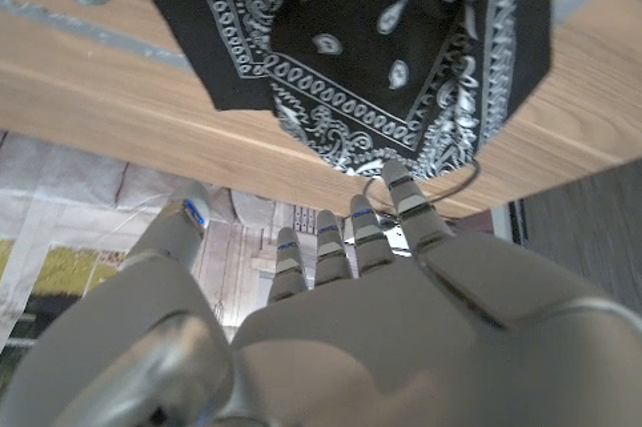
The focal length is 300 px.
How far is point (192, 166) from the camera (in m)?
0.479
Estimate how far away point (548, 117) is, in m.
0.278
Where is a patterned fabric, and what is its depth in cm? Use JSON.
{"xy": [388, 53], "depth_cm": 21.3}
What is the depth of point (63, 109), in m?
0.386
